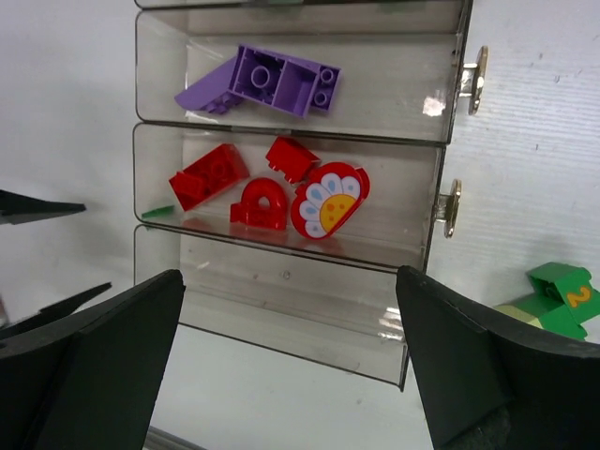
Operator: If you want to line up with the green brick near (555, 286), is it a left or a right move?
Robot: right
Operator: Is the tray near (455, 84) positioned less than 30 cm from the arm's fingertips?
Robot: yes
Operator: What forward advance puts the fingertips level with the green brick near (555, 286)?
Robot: around 4.0 cm
